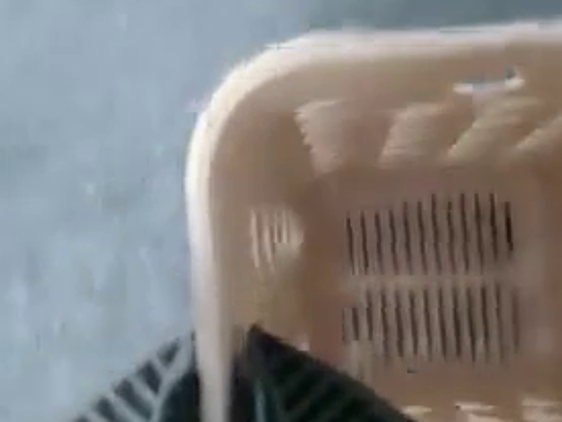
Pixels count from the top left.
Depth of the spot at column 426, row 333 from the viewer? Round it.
Approx. 0.22 metres
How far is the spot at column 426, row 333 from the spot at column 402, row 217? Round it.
Approx. 0.03 metres
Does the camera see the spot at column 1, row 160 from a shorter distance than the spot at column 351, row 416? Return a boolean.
False
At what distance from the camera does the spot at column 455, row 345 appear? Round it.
Approx. 0.22 metres
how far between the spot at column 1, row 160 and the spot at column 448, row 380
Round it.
Approx. 0.13 metres
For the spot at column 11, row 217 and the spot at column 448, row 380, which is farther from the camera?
The spot at column 11, row 217
